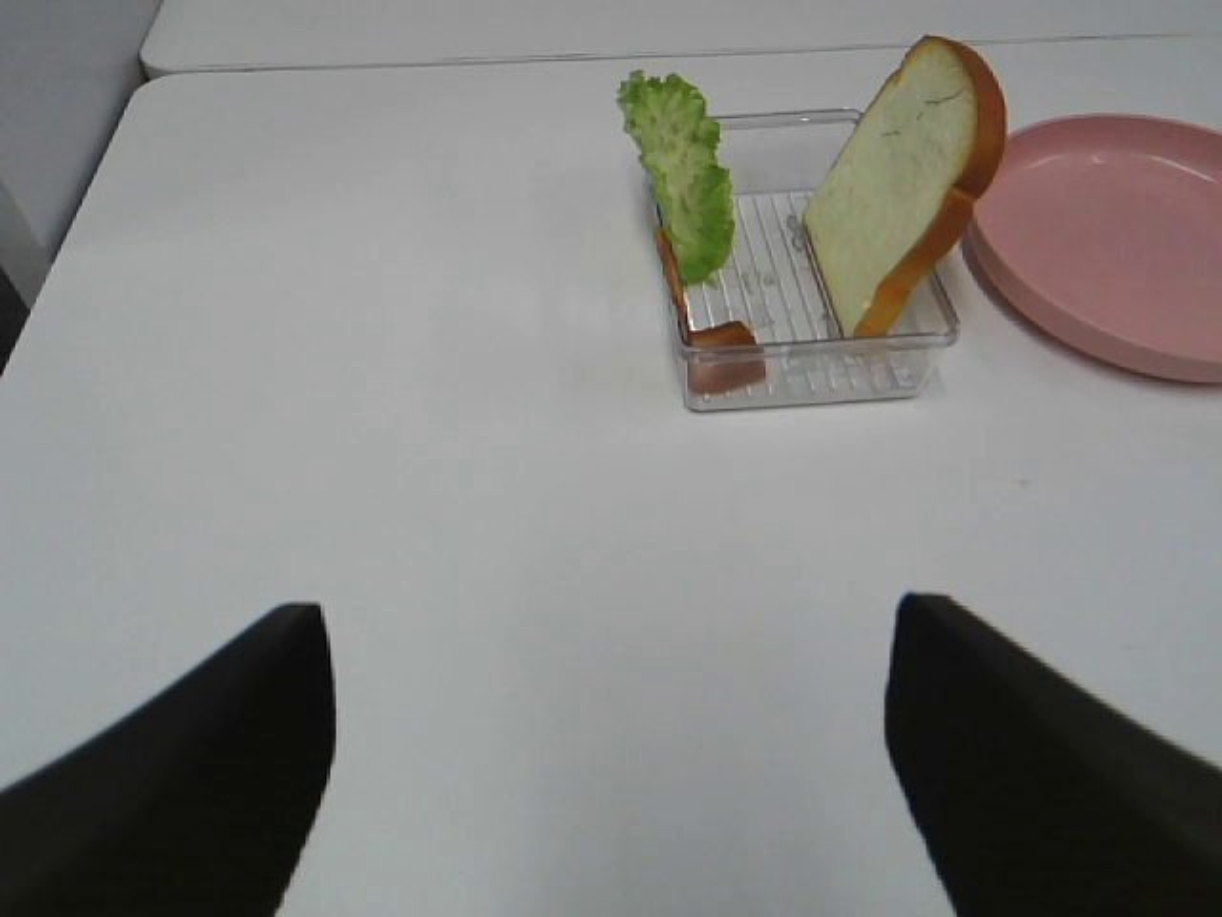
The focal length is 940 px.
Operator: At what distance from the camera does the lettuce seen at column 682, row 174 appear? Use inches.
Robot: About 20.0 inches.
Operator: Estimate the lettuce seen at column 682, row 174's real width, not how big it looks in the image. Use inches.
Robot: About 1.5 inches.
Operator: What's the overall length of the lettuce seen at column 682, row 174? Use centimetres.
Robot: About 10.9 centimetres.
